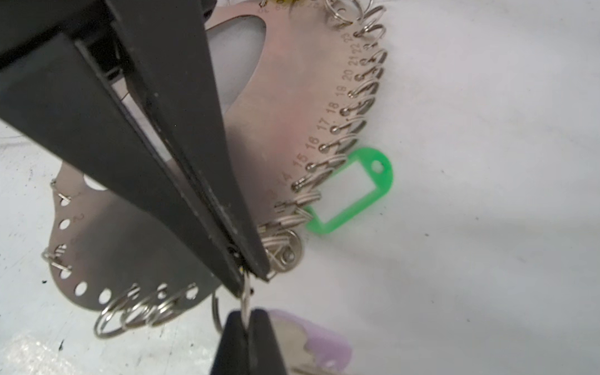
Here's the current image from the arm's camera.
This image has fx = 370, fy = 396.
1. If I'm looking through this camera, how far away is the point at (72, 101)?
7 centimetres, roughly.
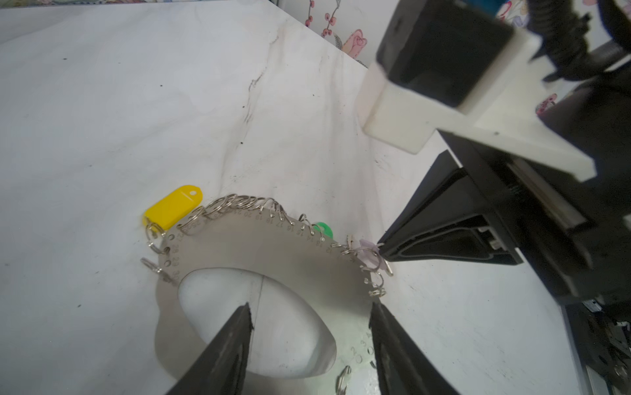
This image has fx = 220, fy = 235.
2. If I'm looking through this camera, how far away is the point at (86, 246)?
15 centimetres, roughly.
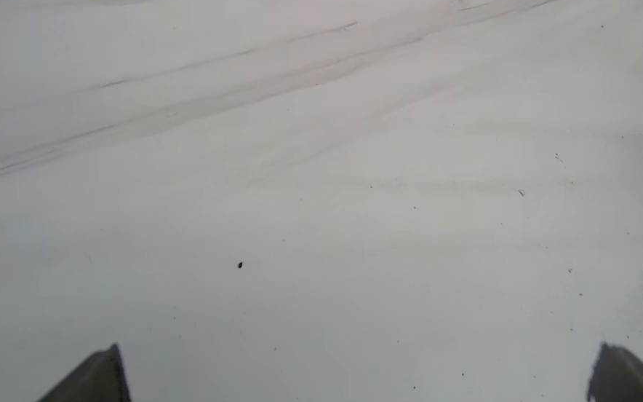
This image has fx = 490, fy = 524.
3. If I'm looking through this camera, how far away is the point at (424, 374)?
26 centimetres, roughly.
